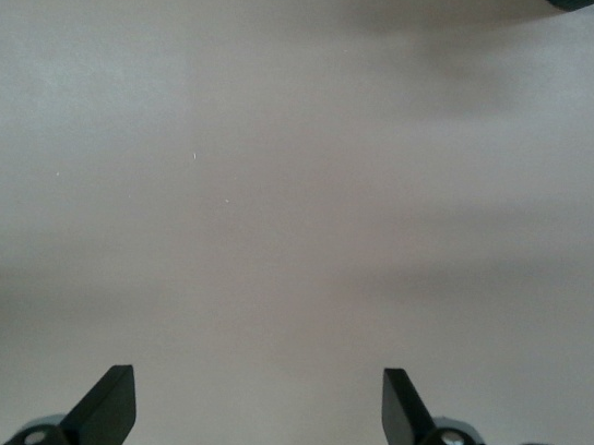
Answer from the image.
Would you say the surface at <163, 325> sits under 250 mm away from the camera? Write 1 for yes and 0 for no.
0
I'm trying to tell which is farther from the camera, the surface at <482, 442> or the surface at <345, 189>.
The more distant is the surface at <482, 442>.
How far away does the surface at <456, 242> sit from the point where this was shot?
It's about 549 mm away.
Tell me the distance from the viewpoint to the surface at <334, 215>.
The surface at <334, 215> sits about 539 mm away.
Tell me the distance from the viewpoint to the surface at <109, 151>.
517 mm or so.
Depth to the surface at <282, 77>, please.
About 502 mm.
